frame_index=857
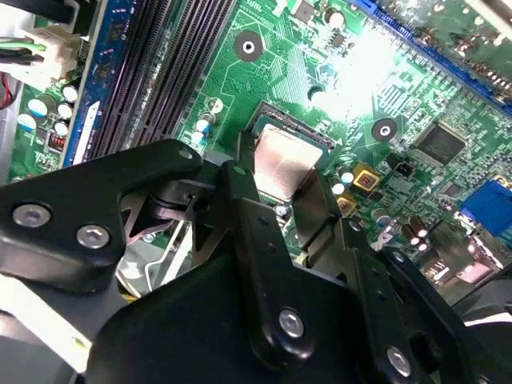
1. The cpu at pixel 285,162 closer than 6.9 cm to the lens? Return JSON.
{"answer": false}
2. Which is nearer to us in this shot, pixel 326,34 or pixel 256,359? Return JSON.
{"answer": "pixel 256,359"}
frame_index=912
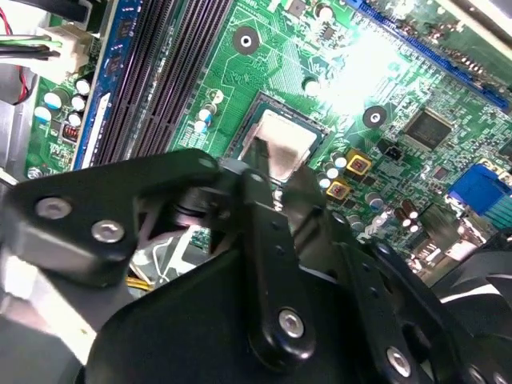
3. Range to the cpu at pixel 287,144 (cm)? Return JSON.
{"answer_cm": 16.6}
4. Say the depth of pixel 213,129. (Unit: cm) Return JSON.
{"answer_cm": 16.6}
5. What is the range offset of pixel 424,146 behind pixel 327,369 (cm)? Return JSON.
{"answer_cm": 10.3}
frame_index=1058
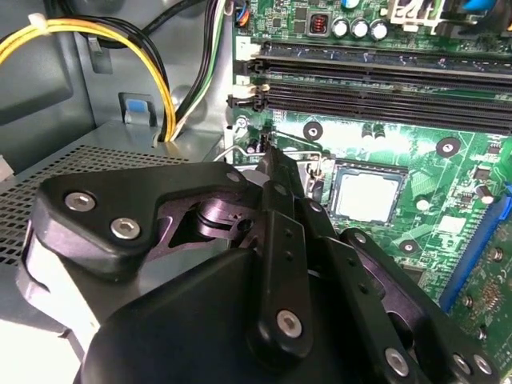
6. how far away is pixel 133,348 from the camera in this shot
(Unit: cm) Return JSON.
{"answer_cm": 5.3}
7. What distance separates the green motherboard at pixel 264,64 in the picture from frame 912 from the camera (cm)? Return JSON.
{"answer_cm": 14.9}
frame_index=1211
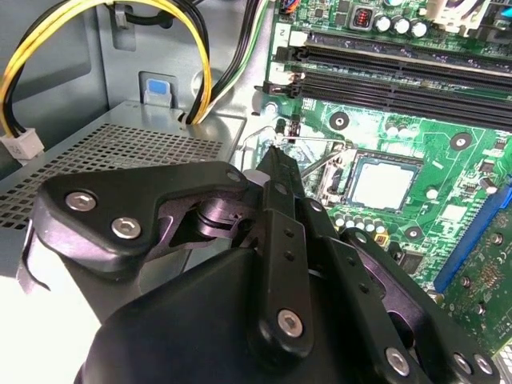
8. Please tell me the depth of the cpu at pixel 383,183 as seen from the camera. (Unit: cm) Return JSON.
{"answer_cm": 21.0}
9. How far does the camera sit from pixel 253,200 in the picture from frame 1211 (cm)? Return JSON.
{"answer_cm": 12.1}
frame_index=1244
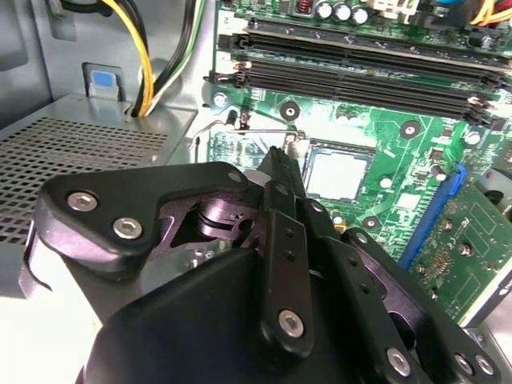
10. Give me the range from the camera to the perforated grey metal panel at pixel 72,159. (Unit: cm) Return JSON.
{"answer_cm": 14.3}
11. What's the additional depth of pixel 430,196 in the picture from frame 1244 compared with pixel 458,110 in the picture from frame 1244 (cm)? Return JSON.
{"answer_cm": 4.0}
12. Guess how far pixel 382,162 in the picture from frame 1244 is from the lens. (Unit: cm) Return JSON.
{"answer_cm": 21.0}
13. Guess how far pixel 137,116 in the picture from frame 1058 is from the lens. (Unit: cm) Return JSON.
{"answer_cm": 22.1}
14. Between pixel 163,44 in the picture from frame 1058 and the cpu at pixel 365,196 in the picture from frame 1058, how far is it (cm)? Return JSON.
{"answer_cm": 15.6}
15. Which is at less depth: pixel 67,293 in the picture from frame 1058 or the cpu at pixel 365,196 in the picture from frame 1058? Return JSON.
{"answer": "pixel 67,293 in the picture from frame 1058"}
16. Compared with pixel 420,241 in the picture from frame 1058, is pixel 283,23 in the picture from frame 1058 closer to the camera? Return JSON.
{"answer": true}
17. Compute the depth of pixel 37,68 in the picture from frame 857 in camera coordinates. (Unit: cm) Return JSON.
{"answer_cm": 11.4}
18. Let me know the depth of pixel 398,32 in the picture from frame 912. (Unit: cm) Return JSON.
{"answer_cm": 13.2}
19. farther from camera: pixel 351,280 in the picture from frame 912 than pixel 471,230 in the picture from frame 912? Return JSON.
{"answer": false}
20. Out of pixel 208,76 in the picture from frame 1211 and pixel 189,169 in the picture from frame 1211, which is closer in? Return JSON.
{"answer": "pixel 189,169 in the picture from frame 1211"}
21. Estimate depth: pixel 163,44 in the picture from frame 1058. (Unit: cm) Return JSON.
{"answer_cm": 19.2}
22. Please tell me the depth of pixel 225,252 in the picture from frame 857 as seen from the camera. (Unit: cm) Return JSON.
{"answer_cm": 8.6}
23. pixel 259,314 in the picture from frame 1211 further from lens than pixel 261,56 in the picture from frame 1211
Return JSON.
{"answer": false}
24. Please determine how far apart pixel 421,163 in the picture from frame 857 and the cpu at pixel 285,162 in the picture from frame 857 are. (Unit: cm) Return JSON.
{"answer_cm": 7.2}
